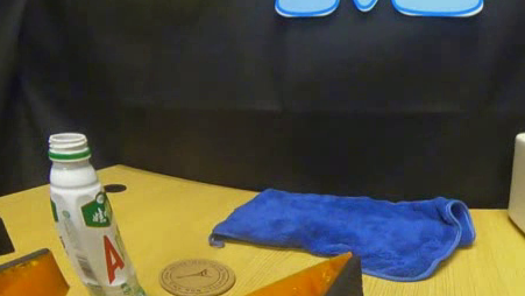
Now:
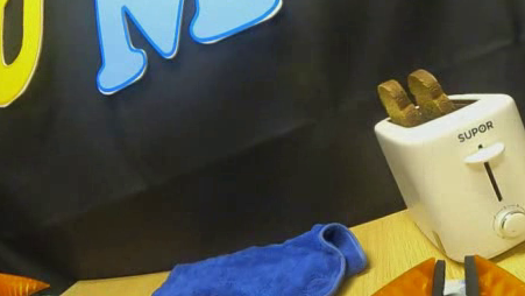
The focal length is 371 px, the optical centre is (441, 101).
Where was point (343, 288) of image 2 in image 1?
[453, 256]
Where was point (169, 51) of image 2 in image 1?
[365, 5]
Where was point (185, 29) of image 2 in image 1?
out of view
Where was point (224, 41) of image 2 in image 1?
[419, 17]
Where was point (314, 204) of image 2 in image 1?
[420, 179]
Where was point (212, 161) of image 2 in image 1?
[356, 113]
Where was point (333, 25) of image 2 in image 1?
[511, 42]
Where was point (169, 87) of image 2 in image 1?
[348, 34]
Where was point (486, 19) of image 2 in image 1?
out of view
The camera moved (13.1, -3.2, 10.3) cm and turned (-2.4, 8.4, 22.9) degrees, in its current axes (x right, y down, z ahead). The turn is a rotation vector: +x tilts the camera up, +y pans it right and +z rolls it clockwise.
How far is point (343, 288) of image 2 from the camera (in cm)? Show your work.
In image 1: (453, 256)
Lens distortion: too large to triangulate
Estimated depth ≈ 34.3 cm
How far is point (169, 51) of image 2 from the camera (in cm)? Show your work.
In image 1: (365, 5)
Lens distortion: too large to triangulate
Estimated depth ≈ 43.4 cm
